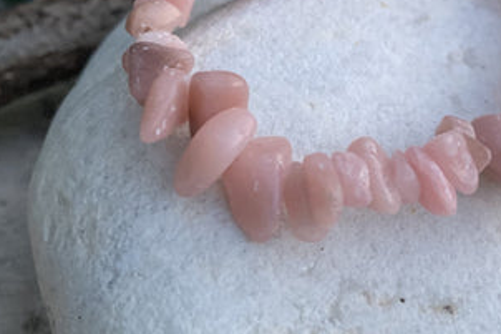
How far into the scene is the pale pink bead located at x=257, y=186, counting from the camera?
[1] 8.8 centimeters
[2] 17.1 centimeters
2

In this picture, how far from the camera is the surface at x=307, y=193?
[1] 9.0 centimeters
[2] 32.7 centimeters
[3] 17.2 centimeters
3

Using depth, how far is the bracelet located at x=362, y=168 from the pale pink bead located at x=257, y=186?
1.4 centimeters

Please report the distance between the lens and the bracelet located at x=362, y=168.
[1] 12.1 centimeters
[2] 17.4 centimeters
2

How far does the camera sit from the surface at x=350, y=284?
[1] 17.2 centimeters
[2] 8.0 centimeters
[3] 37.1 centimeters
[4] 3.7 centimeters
1

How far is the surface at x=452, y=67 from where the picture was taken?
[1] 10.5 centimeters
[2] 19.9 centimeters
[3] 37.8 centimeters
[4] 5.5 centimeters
2

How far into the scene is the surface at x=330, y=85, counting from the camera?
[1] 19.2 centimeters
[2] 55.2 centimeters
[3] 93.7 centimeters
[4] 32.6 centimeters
1

